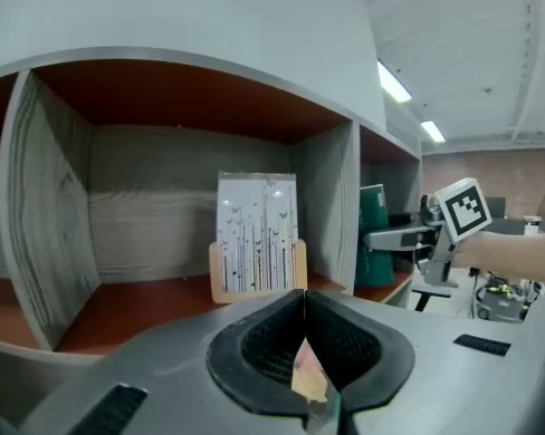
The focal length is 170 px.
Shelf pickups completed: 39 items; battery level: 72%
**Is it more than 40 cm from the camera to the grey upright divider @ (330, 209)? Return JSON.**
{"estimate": false}

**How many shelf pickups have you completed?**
I have completed 39 shelf pickups.

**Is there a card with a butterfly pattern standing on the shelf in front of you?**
Yes, a white card with butterflies and thin vertical lines stands on the shelf.

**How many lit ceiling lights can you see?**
Two lights.

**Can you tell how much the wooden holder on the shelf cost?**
No, I can't tell what the wooden holder cost just by looking at it.

